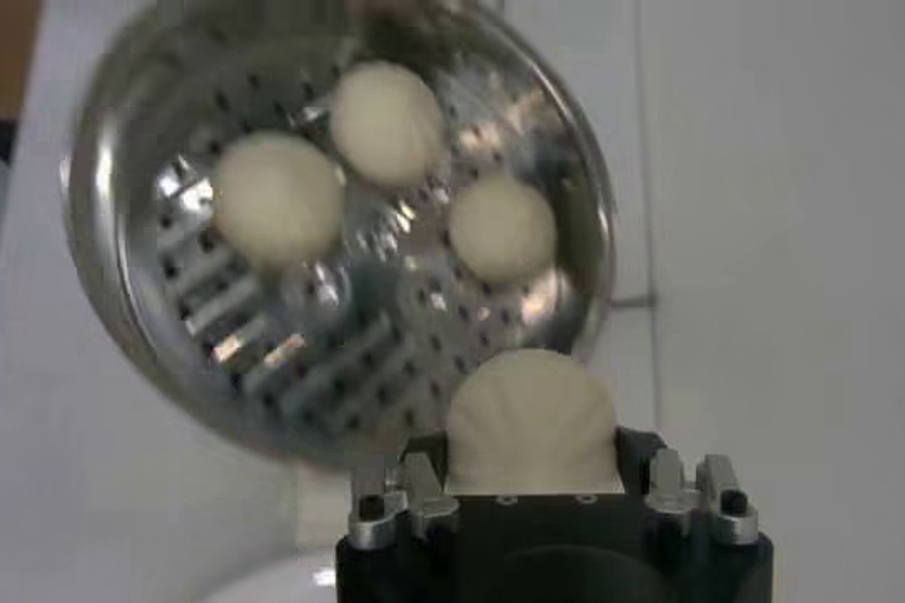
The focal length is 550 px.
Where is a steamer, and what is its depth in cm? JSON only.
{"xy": [329, 217], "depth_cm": 33.1}
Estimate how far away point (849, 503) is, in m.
0.416
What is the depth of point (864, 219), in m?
0.417
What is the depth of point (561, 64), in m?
0.638
